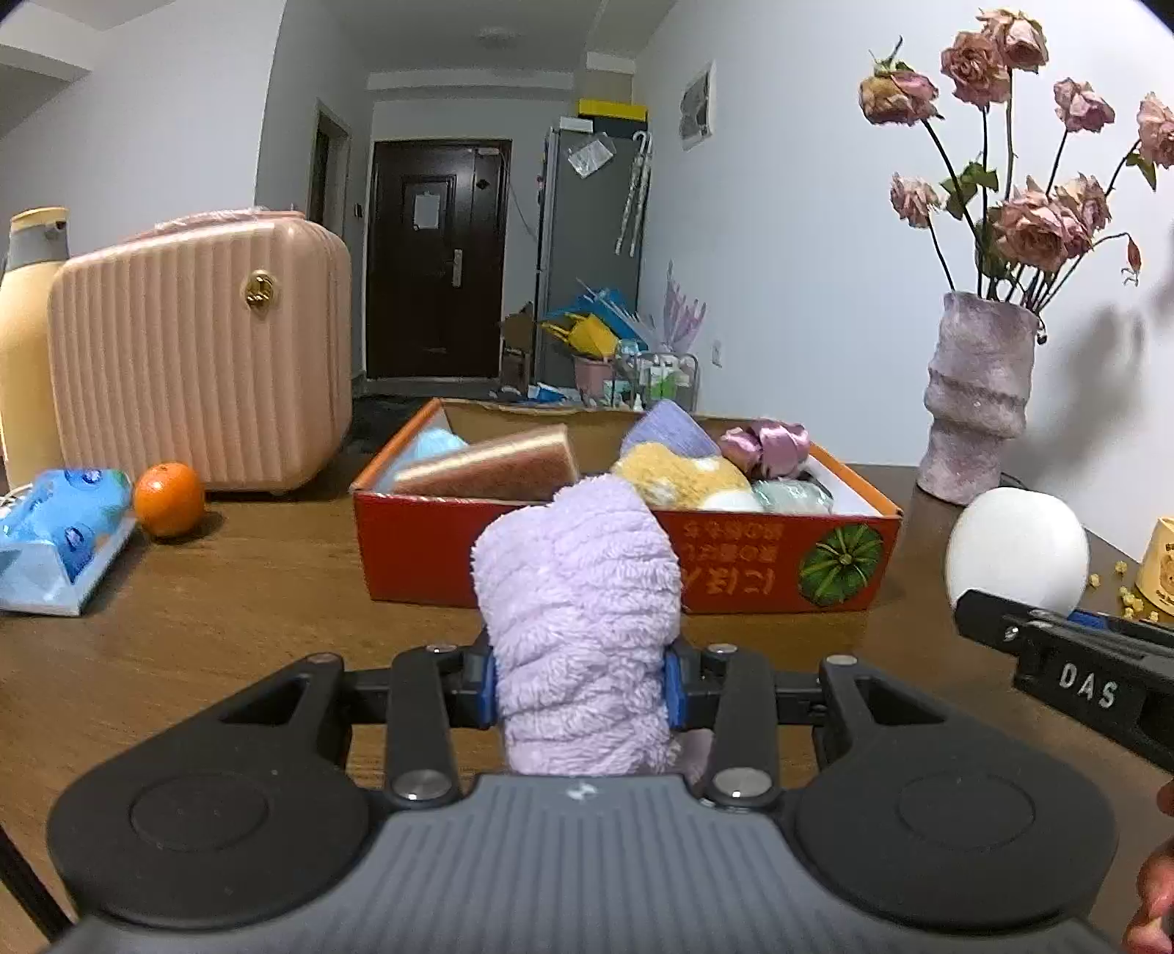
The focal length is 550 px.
farther item, the pink suitcase vs the fluffy lilac plush roll at (577, 581): pink suitcase
the satin pink bow grasp width (cm): 4.2
direct distance the fluffy lilac plush roll at (577, 581)–the satin pink bow at (768, 448) (cm): 29.3
